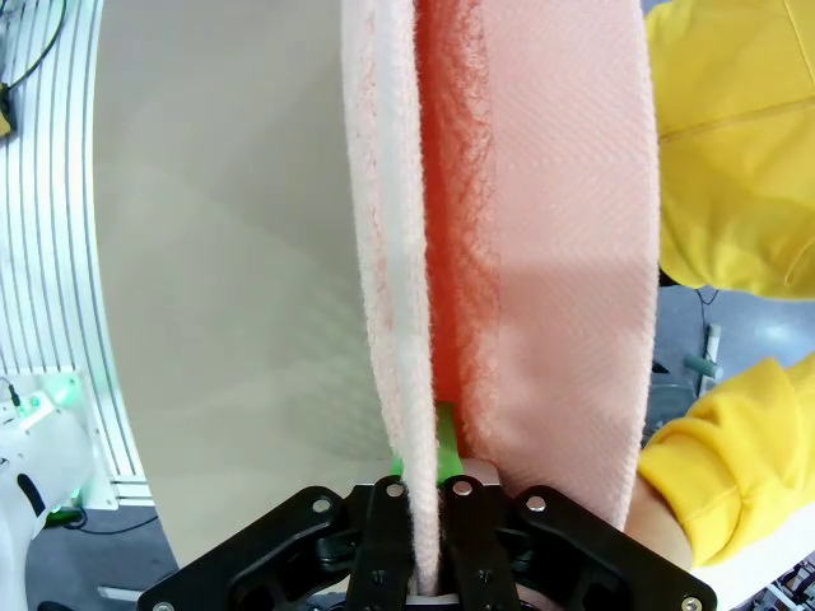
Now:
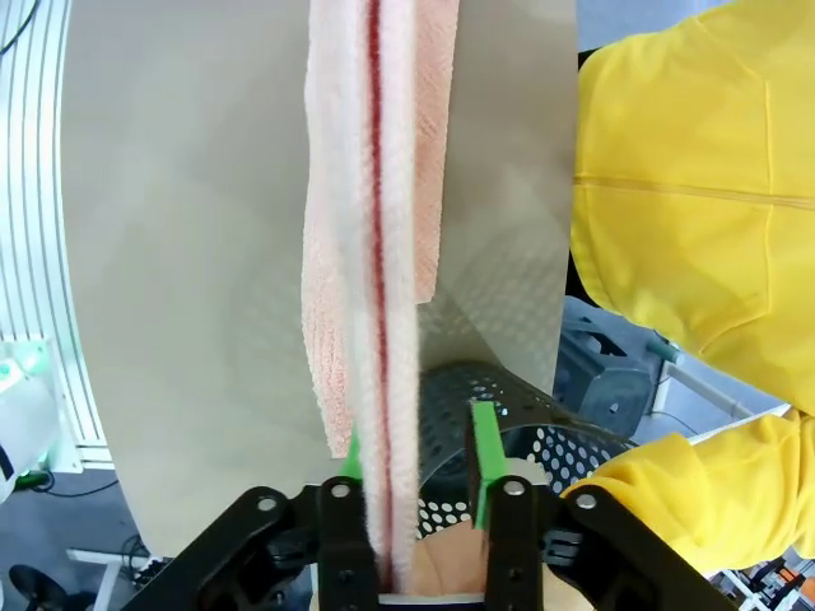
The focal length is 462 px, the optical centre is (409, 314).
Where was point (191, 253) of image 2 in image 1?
[236, 276]
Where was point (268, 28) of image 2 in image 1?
[308, 41]
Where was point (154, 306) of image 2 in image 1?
[197, 332]
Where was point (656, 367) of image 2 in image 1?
[695, 382]
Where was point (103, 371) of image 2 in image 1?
[142, 402]
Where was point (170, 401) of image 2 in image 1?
[214, 433]
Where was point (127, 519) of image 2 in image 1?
[162, 557]
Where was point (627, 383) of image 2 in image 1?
[671, 400]
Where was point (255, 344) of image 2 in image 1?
[305, 370]
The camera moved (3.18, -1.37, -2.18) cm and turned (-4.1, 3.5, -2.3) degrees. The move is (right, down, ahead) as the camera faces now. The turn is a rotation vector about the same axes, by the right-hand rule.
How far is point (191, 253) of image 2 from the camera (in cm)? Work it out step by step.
In image 1: (236, 276)
Lens distortion: too large to triangulate
Depth ≈ 45.1 cm
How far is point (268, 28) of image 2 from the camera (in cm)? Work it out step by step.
In image 1: (308, 41)
Lens distortion: too large to triangulate
Depth ≈ 39.8 cm
